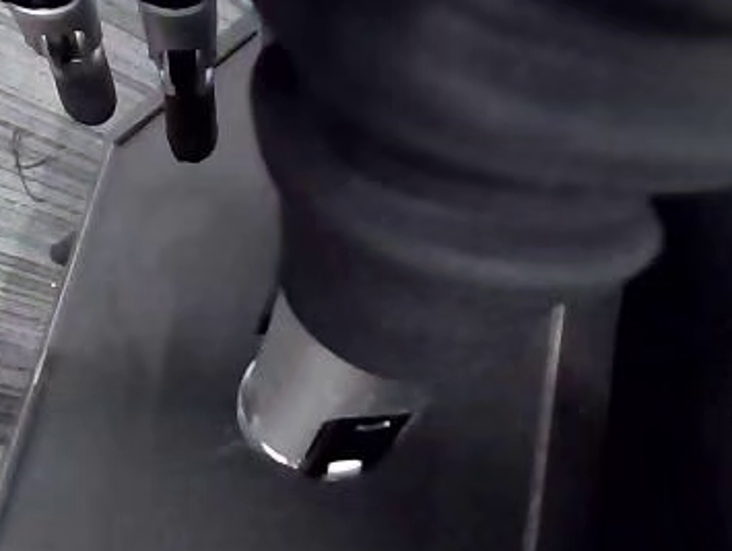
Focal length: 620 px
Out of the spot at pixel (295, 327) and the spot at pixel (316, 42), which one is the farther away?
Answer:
The spot at pixel (295, 327)
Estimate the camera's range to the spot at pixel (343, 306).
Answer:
7.8 cm
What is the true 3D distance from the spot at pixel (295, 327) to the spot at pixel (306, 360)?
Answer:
0.5 cm
